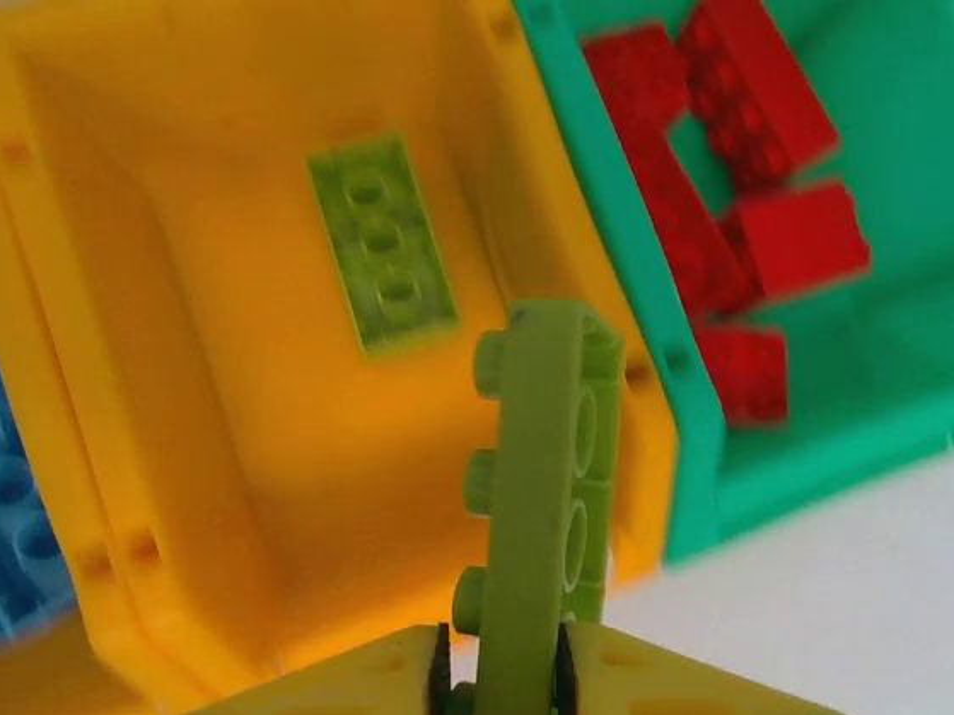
Measured along the approach axis, the fingertips are short of the green container at (900, 427) by 106 mm.
The end effector points straight at the flat lime green lego at (535, 563) after shifting 4 mm right and 20 mm up.
The side-to-side move that centers the gripper on the green container at (900, 427) is 118 mm right.
